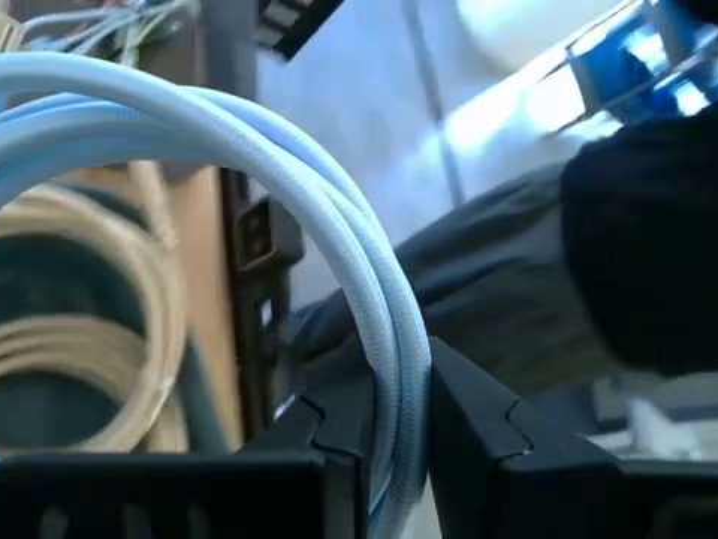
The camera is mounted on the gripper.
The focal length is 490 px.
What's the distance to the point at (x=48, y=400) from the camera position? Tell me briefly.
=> 22.8cm.
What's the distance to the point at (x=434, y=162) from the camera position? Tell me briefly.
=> 217.9cm.
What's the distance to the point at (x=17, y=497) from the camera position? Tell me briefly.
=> 3.5cm.
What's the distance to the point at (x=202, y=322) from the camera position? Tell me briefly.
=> 32.9cm.
